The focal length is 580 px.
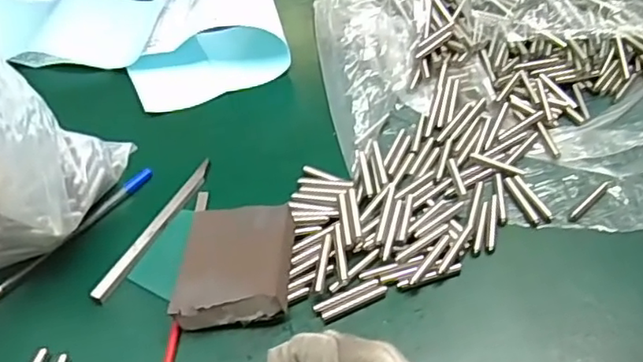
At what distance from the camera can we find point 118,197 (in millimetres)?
500

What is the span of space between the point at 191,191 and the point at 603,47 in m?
0.41

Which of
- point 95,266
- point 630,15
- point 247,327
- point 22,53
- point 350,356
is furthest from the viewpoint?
point 22,53

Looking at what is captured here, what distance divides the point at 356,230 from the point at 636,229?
0.22 m

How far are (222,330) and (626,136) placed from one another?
1.236ft

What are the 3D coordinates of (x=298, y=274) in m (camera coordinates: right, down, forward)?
(-0.014, 0.066, 0.426)

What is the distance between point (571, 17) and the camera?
567 mm

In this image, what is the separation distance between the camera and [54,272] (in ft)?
1.50

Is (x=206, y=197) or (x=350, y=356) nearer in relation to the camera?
(x=350, y=356)

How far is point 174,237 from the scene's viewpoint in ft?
1.52

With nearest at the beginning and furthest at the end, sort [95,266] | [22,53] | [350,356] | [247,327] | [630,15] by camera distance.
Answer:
1. [350,356]
2. [247,327]
3. [95,266]
4. [630,15]
5. [22,53]

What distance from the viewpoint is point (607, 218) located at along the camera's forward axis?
439 millimetres

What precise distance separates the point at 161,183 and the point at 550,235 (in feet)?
1.04

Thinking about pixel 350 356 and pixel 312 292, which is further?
pixel 312 292

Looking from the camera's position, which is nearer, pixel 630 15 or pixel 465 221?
pixel 465 221

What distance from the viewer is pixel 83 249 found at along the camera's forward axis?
469mm

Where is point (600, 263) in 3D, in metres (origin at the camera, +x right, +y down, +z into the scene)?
(0.212, 0.064, 0.417)

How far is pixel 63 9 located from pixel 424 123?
39.6 cm

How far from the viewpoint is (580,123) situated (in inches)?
20.11

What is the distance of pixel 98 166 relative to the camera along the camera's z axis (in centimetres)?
47.5

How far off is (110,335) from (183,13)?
33.3 cm

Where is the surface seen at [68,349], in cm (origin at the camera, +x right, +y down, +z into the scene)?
(-15.8, 10.8, 41.4)

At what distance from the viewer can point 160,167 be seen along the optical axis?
522 millimetres
